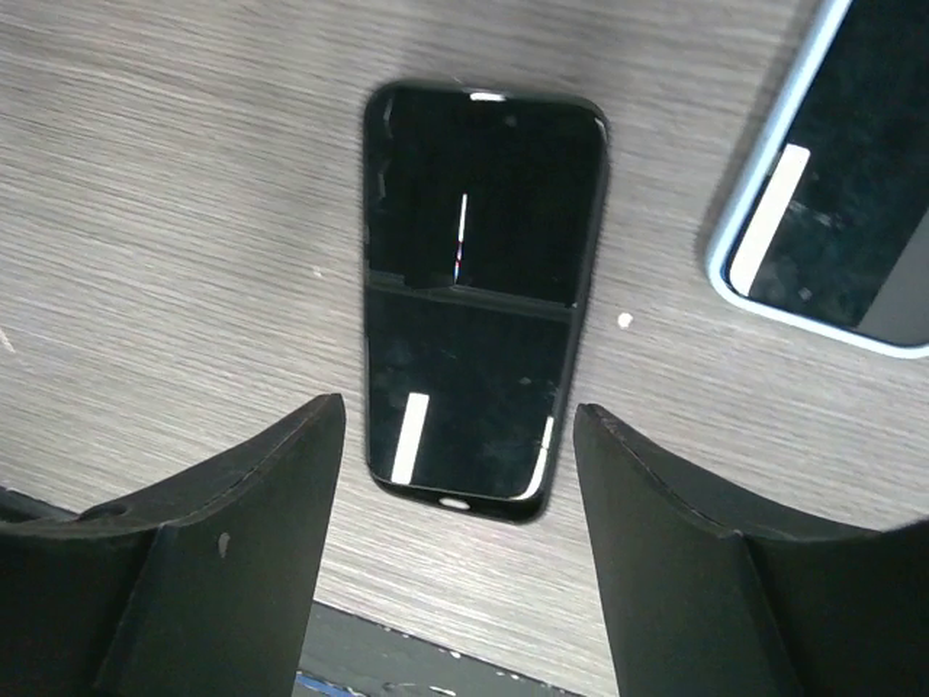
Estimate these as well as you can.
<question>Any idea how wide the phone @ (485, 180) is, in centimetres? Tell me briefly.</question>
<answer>The width across the phone @ (485, 180) works out to 7.5cm.</answer>
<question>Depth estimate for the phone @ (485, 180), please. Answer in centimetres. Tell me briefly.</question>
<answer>From where the picture was taken, the phone @ (485, 180) is about 17.2cm away.</answer>
